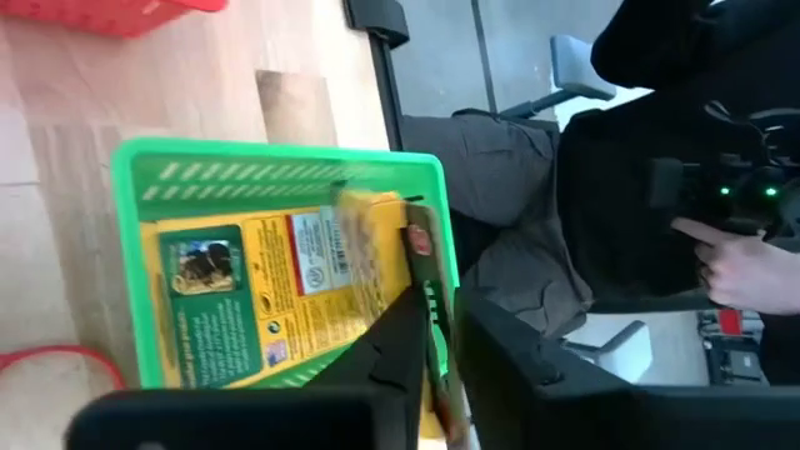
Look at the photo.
[INFO] jaw tip to the green basket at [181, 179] distance (cm): 10
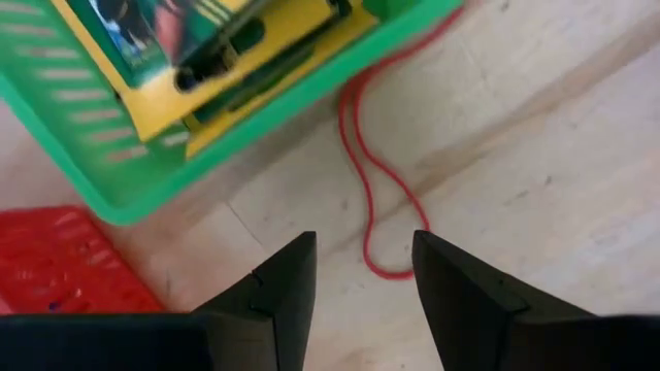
[INFO] jaw tip to the green basket at [129, 174] distance (cm): 7
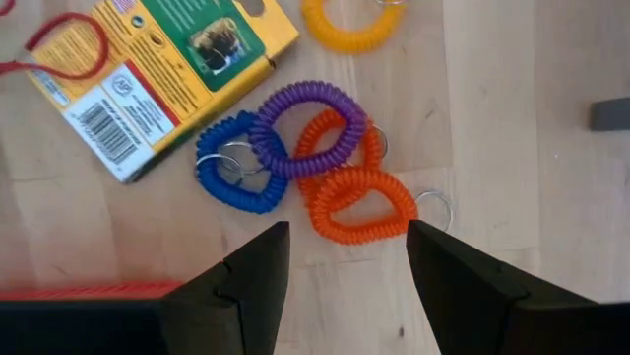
[INFO] jaw tip to the yellow-orange crayon box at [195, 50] distance (cm): 11
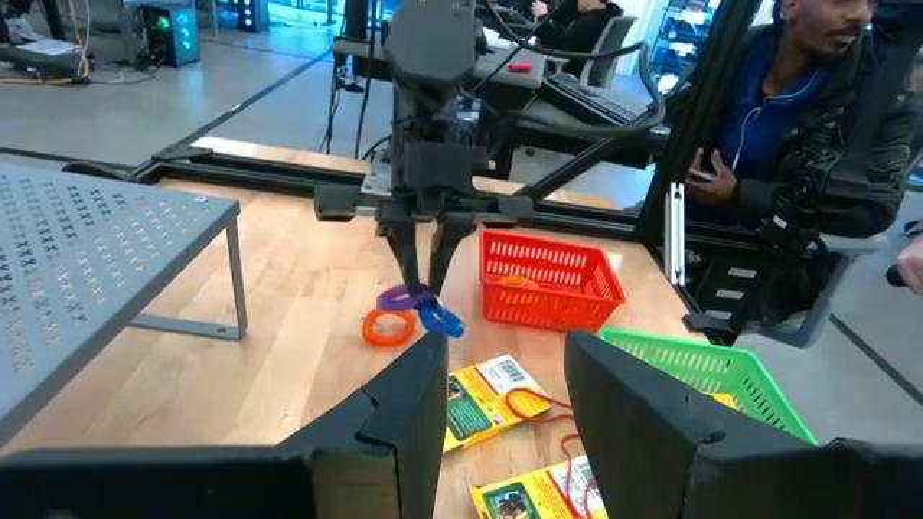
[INFO] jaw tip to the green basket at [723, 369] distance (cm): 40
